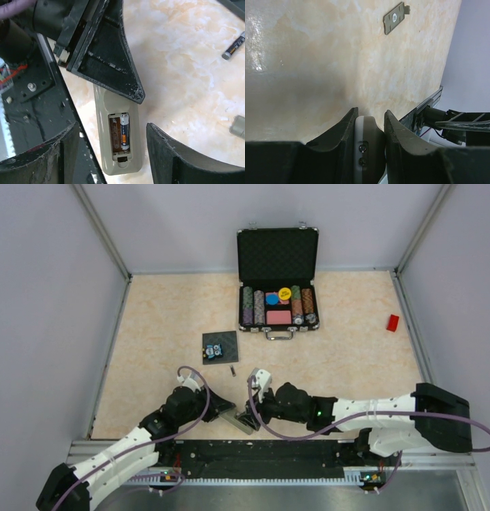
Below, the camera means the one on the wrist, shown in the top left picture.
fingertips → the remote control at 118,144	69 millimetres
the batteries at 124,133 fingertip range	61 millimetres
